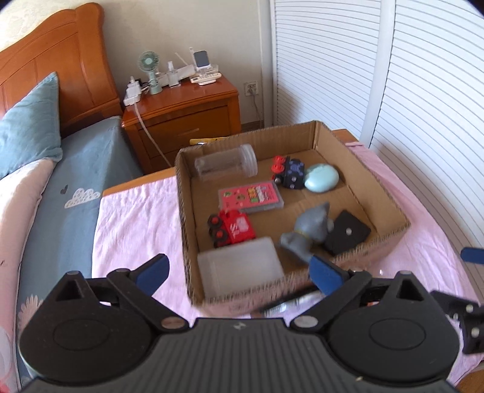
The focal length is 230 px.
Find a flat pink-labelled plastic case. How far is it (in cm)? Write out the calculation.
Pixel: (250, 197)
Opposite edges: (219, 203), (279, 193)
Apparent size = sqrt((279 - 219)**2 + (203 - 193)**2) = 61 px
Physical size ~ 8.7 cm
Distance from the camera = focal length * physical size / apparent size = 230 * 8.7 / 61 = 32.8 cm
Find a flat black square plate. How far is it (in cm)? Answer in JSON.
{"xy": [348, 233], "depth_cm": 26.6}
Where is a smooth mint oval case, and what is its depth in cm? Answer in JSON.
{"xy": [321, 182], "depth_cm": 31.8}
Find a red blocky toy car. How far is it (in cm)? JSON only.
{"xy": [231, 228], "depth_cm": 26.5}
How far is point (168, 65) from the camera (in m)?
0.909
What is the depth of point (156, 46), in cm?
85.9
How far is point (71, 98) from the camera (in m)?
0.719
